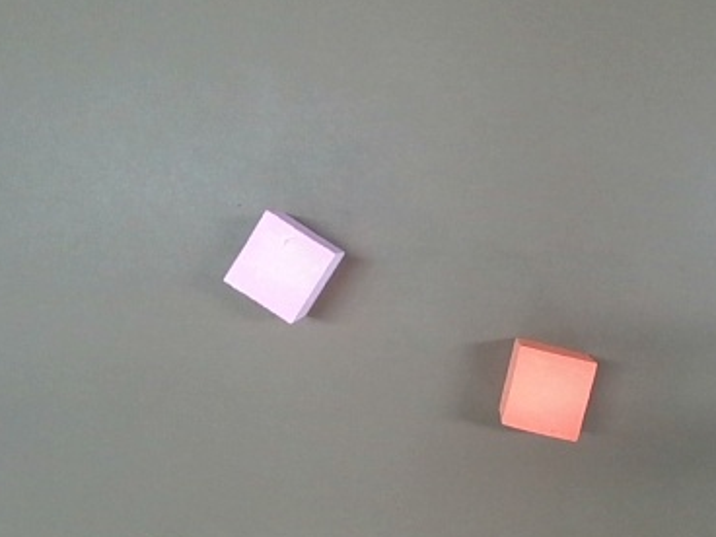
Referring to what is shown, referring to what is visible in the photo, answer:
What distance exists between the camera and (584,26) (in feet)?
1.947

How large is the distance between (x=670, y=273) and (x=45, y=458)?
0.541 meters

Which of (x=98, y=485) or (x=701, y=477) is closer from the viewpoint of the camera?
(x=701, y=477)

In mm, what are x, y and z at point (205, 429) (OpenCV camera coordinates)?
(-125, 134, 643)

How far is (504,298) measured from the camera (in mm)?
609

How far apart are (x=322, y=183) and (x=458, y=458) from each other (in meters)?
0.252

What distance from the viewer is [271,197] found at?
0.630 m

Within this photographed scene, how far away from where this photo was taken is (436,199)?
61.3cm

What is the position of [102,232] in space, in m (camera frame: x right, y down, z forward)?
(-0.205, -0.028, 0.648)

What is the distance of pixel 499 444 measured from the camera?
613 mm

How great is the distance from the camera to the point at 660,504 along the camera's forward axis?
23.53 inches

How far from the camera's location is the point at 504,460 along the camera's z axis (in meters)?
0.613

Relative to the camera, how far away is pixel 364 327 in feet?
2.047

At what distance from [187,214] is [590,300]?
1.100 ft

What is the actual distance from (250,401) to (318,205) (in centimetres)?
17.2

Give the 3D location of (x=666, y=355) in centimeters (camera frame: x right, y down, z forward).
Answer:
(25.4, 7.1, 59.3)

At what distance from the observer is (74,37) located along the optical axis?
64.5 centimetres

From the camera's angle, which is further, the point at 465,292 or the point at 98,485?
the point at 98,485

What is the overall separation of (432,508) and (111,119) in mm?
412

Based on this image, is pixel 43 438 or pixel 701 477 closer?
pixel 701 477

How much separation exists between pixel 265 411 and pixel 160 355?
98mm
